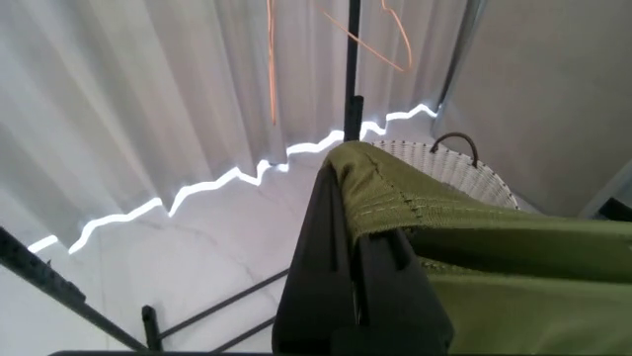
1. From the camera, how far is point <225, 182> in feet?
5.2 ft
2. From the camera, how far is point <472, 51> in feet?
4.8 ft
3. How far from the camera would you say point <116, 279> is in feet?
4.1 ft
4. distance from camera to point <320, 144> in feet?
5.8 ft
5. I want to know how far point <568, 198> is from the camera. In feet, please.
4.4 ft
